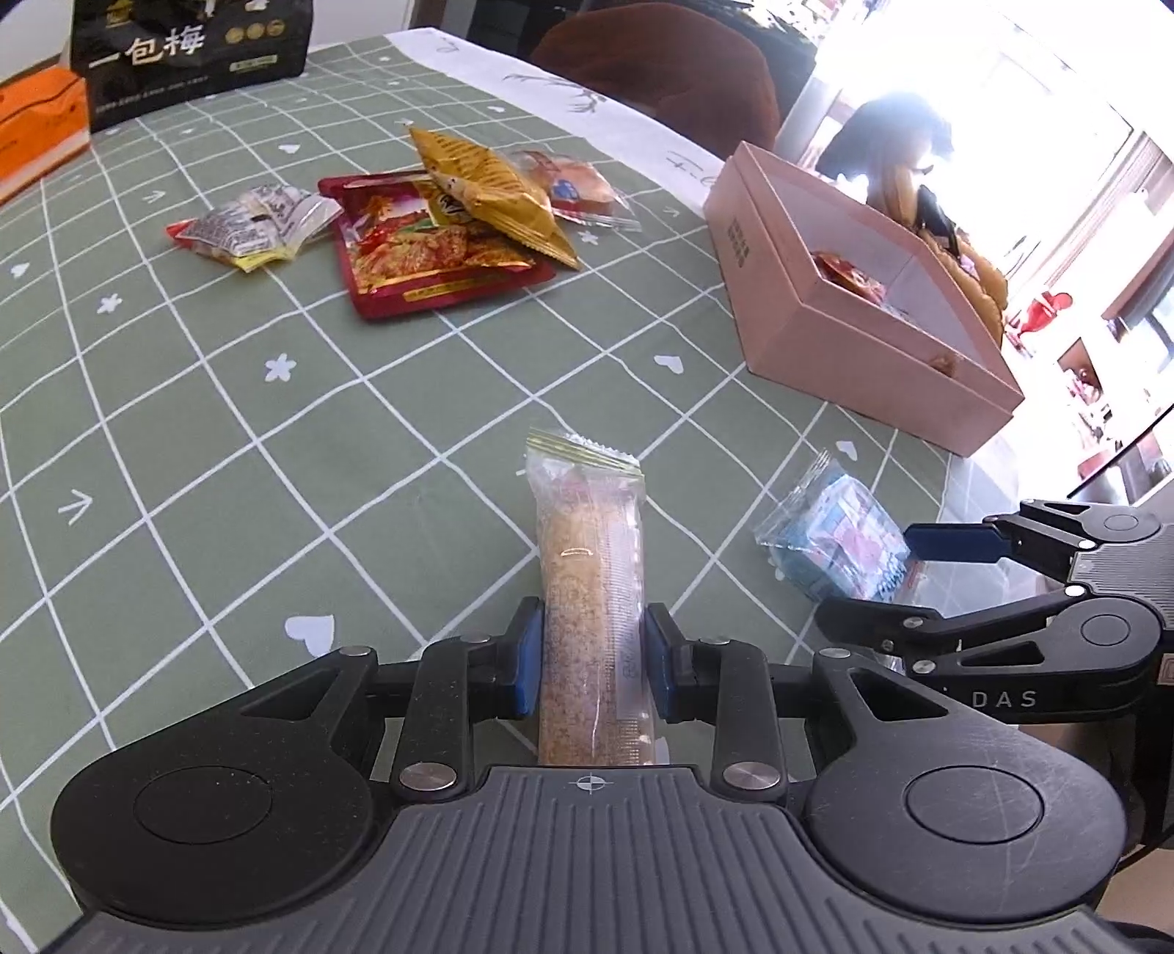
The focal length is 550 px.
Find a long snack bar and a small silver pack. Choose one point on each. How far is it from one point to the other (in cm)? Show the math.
Long snack bar: pixel (592, 557), depth ≈ 14.8 cm
Small silver pack: pixel (248, 227), depth ≈ 20.6 cm
Offset across the image ≈ 21.8 cm
Depth offset = 20.6 − 14.8 = 5.8 cm
Distance = √(offset across the image² + depth offset²) = √(21.8² + 5.8²) = 22.6 cm
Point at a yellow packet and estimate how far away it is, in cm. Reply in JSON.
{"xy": [484, 191], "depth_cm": 22.6}
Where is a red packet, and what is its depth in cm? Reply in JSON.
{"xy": [434, 256], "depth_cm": 24.3}
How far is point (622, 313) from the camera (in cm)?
27.6
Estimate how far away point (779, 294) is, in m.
0.260
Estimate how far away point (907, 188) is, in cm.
148.9
